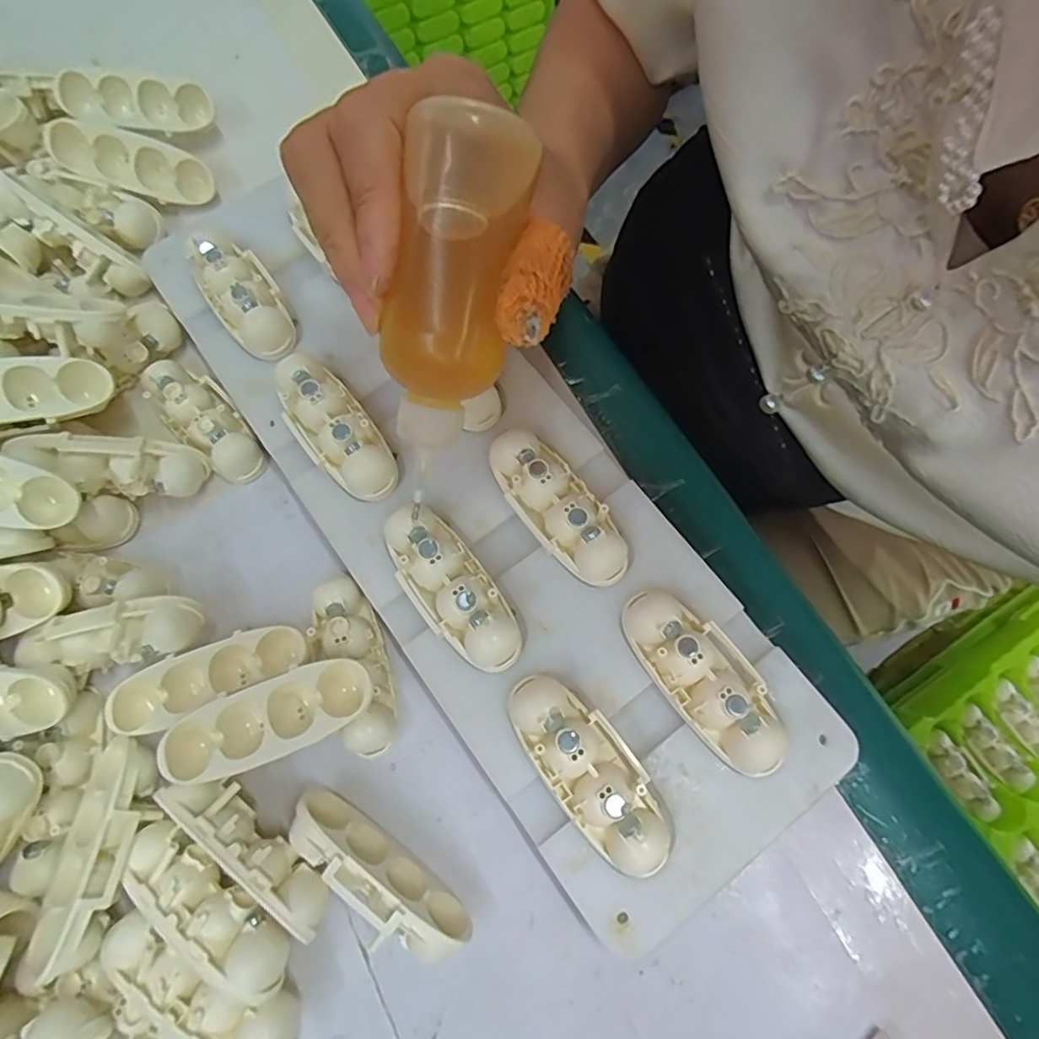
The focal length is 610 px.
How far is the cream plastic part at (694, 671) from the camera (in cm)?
19.0
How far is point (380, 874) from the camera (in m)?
0.176
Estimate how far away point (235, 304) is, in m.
0.229
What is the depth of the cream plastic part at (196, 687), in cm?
20.6
